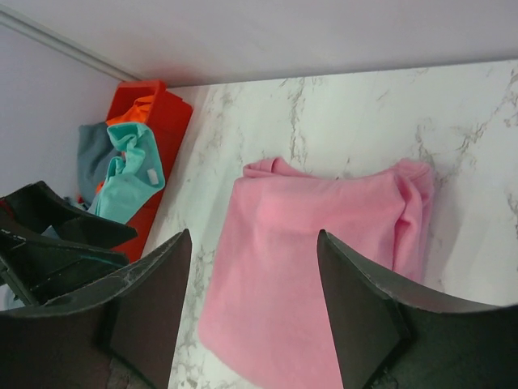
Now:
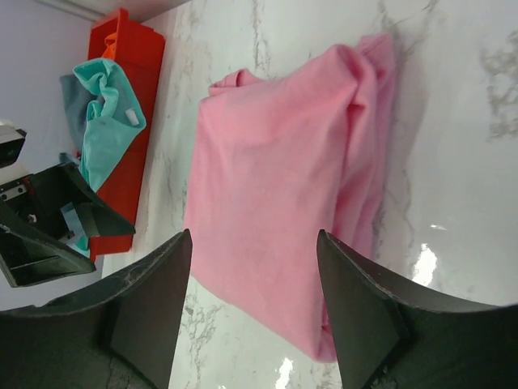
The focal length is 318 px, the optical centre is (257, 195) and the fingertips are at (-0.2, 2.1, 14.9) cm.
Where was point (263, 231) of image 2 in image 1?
[307, 321]
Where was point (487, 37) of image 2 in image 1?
[513, 185]
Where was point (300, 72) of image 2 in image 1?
[354, 184]
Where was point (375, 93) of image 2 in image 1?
[421, 215]
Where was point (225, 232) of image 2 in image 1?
[259, 312]
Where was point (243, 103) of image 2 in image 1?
[286, 193]
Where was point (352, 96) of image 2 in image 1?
[400, 213]
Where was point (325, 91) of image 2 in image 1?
[375, 204]
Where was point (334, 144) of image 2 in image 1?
[385, 253]
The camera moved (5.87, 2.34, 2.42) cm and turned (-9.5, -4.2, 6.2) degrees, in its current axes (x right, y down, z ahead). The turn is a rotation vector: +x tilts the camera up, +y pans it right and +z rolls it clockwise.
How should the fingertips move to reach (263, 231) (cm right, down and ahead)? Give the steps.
Match in image 1: (307, 321)
Lens distortion: small
With the camera's turn undone = (307, 321) rotated by (9.5, 4.2, -6.2) degrees = (338, 258)
Disparity in x = 338 − 263 = 75 px
Pixels from centre = 338 − 257 = 81 px
Depth = (focal length × move right − pixels from centre × move ahead) ÷ disparity = (318 × 5.87 − 81 × 2.42) ÷ 75 = (1866.66 − 196.02) ÷ 75 = 1670.64 ÷ 75 = 22.3 cm
Right of the camera = (x − centre x) × depth ÷ focal length = (263 − 257) × 22.3 ÷ 318 = 0.4 cm
Down from the camera = (y − centre y) × depth ÷ focal length = (231 − 195) × 22.3 ÷ 318 = 2.5 cm
Offset = (right, down, depth) − fingertips = (0.4, 2.5, 22.3) − (-0.2, 2.1, 14.9) = (0.6, 0.4, 7.4) cm
Would the fingertips close on that exact spot? no
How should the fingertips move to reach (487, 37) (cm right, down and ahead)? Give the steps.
Match in image 1: (513, 185)
Lens distortion: small
With the camera's turn undone = (513, 185) rotated by (9.5, 4.2, -6.2) degrees = (556, 97)
Disparity in x = 556 − 487 = 69 px
Pixels from centre = 556 − 257 = 299 px
Depth = (focal length × move right − pixels from centre × move ahead) ÷ disparity = (318 × 5.87 − 299 × 2.42) ÷ 69 = (1866.66 − 723.58) ÷ 69 = 1143.08 ÷ 69 = 16.6 cm
Right of the camera ≈ 12.2 cm
Down from the camera ≈ -8.3 cm
Offset = (right, down, depth) − fingertips = (12.2, -8.3, 16.6) − (-0.2, 2.1, 14.9) = (12.4, -10.4, 1.7) cm
Would the fingertips close on that exact spot? no
